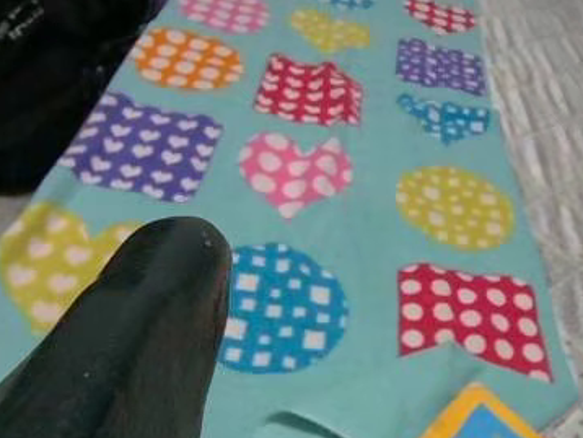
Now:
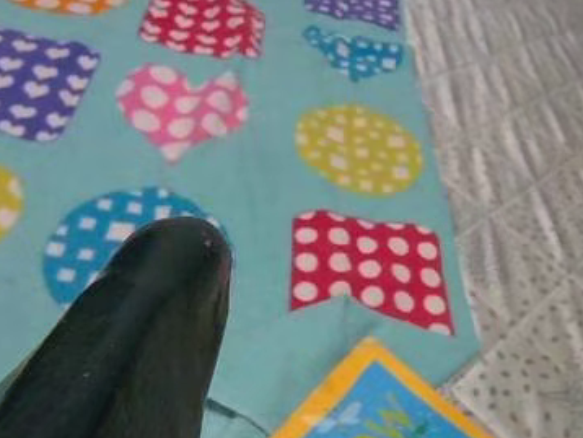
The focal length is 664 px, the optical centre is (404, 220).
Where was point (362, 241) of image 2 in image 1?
[462, 292]
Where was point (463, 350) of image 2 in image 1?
[562, 397]
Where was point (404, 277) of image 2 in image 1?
[503, 326]
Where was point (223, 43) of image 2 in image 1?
[327, 112]
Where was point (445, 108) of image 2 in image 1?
[532, 167]
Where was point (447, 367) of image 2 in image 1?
[548, 412]
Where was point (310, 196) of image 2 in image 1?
[412, 250]
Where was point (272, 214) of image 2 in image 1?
[379, 266]
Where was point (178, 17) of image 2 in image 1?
[286, 89]
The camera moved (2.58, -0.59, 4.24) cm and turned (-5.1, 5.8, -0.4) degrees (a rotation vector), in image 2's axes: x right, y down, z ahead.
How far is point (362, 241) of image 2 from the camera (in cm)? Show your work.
Same point in image 1: (462, 292)
Lens distortion: small
With the camera's turn undone = (462, 292) rotated by (5.1, -5.8, 0.4) degrees = (394, 233)
Shift in x = 394 - 362 = 32 px
Pixels from centre = 394 - 404 = -10 px
Depth = (focal length * move right - pixels from centre * move ahead) / shift = (664 * 2.58 - (-10) * 4.24) / 32 = (1713.12 - (-42.4)) / 32 = 1755.52 / 32 = 54.9 cm
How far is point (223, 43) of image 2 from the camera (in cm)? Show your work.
Same point in image 1: (327, 112)
Lens distortion: small
With the camera's turn undone = (327, 112) rotated by (5.1, -5.8, 0.4) degrees = (257, 47)
Shift in x = 257 - 223 = 34 px
Pixels from centre = 257 - 404 = -147 px
Depth = (focal length * move right - pixels from centre * move ahead) / shift = (664 * 2.58 - (-147) * 4.24) / 34 = (1713.12 - (-623.28)) / 34 = 2336.4 / 34 = 68.7 cm
